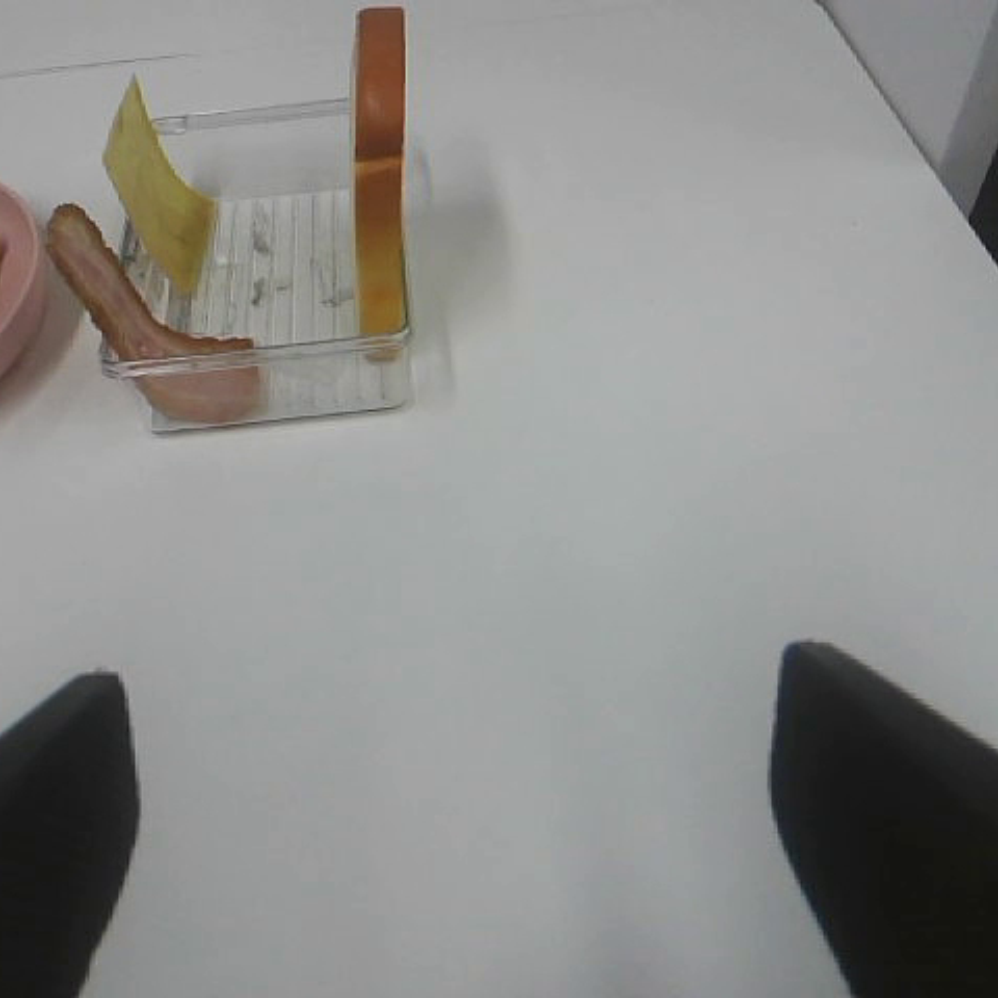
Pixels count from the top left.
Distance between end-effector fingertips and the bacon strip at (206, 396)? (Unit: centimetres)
Around 35.9 centimeters, I'd say.
